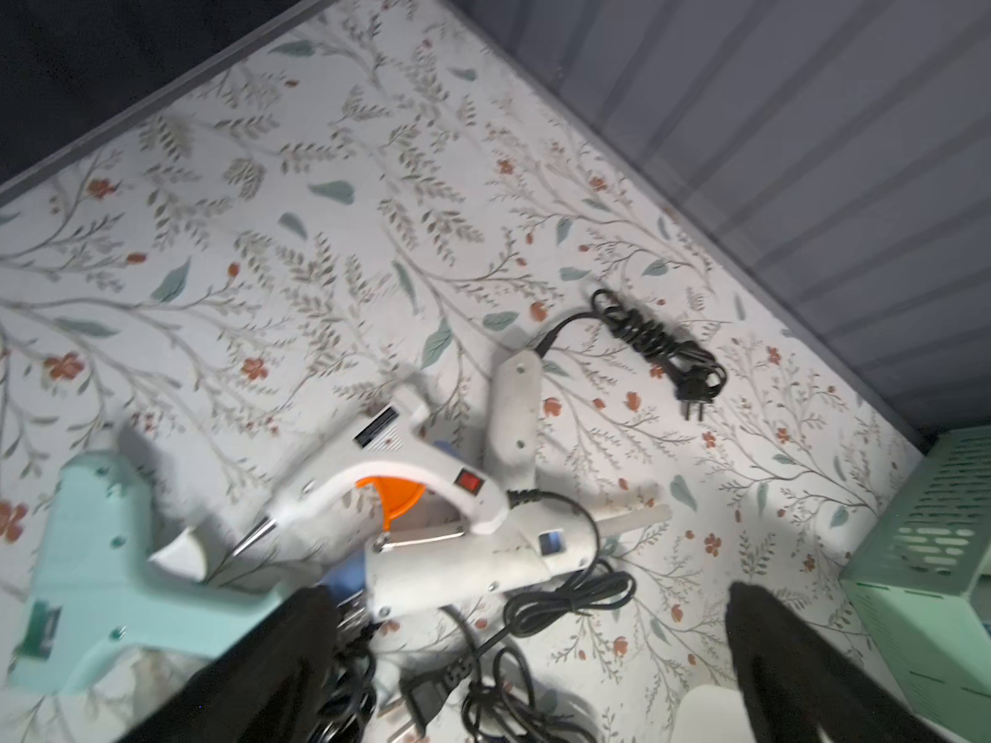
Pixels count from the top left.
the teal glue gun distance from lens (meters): 0.198
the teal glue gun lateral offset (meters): 0.197 to the left
